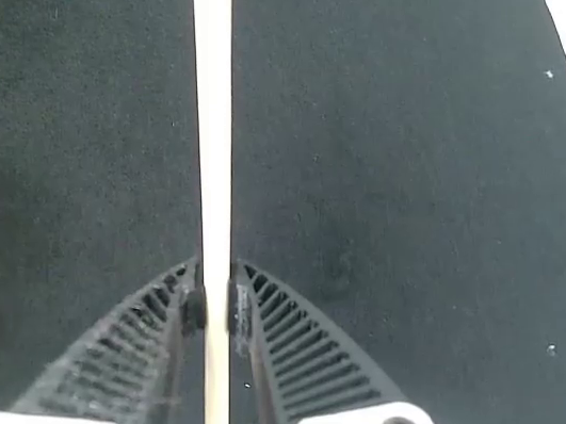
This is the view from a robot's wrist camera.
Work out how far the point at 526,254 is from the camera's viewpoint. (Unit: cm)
36.3 cm
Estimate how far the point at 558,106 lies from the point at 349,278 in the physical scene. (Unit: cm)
25.5 cm
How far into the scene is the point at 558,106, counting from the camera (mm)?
420 mm
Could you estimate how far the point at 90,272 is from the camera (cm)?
25.7 cm
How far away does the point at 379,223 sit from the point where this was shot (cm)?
32.8 cm
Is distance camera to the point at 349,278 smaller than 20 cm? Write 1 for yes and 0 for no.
0
